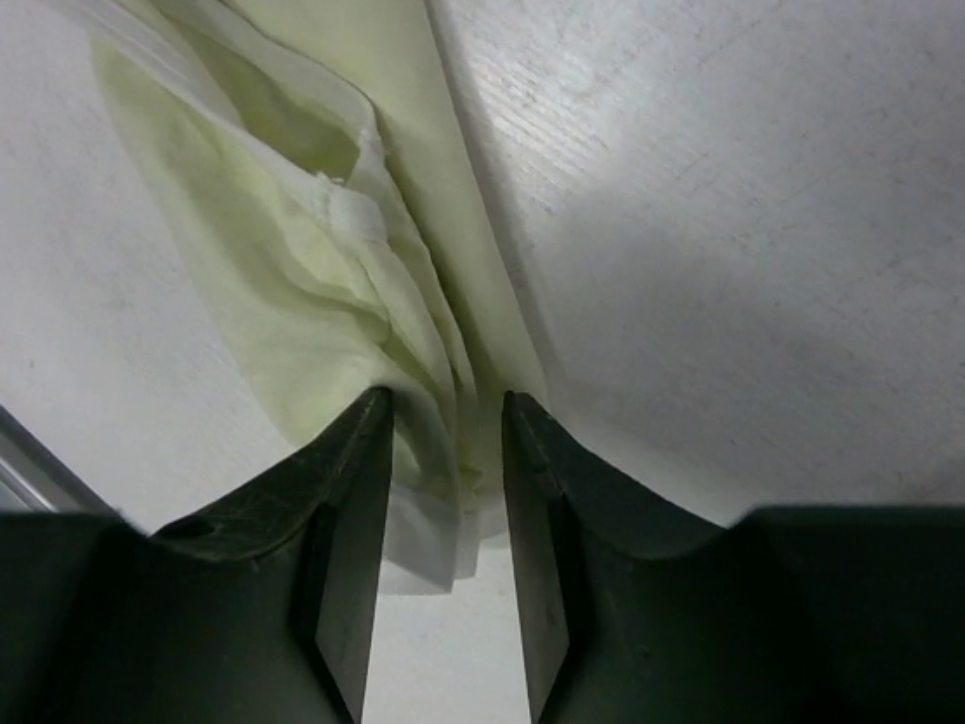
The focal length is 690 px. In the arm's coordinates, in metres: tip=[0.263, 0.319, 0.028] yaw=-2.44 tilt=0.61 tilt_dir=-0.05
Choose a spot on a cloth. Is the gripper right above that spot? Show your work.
Cloth: at (271, 80)
Spot straight below the gripper: (441, 383)
Offset right in the picture ≈ -0.046 m
Offset up in the picture ≈ 0.060 m
Picture right, in the arm's axes = (cos(yaw), sin(yaw)) = (cos(-2.44), sin(-2.44)) = (-0.764, -0.645)
Picture up, in the arm's axes = (-sin(yaw), cos(yaw)) = (0.645, -0.764)
Move = offset right × picture right + offset up × picture up = -0.046 × (-0.764, -0.645) + 0.060 × (0.645, -0.764) = (0.074, -0.016) m
Goal = tip + move = (0.263, 0.319) + (0.074, -0.016) = (0.337, 0.303) m
Length of the move = √(0.074² + (-0.016)²) = 0.076 m
Lined up (within 0.02 m)? 0.076 ≥ 0.02, so no
